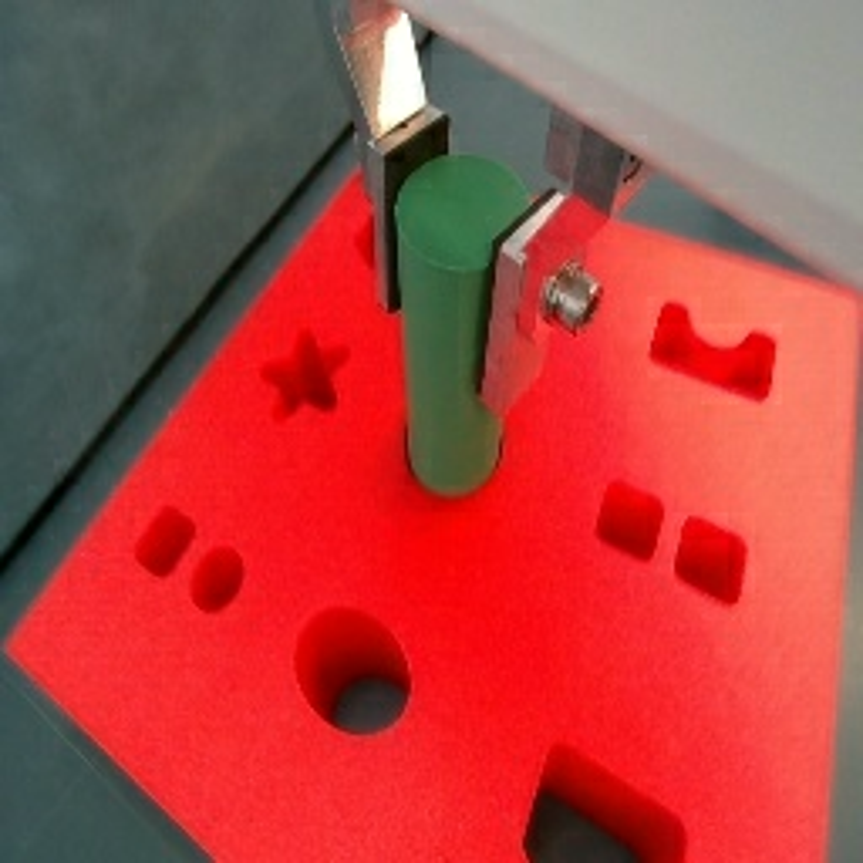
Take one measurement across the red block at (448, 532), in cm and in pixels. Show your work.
Actual size ≈ 24.5 cm
Opposite edges: (105, 508), (845, 561)
Size in the image = √((845 − 105)² + (561 − 508)²) = 742 px
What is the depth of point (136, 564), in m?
0.182
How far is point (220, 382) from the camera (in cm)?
21.8
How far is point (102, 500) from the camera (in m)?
0.263
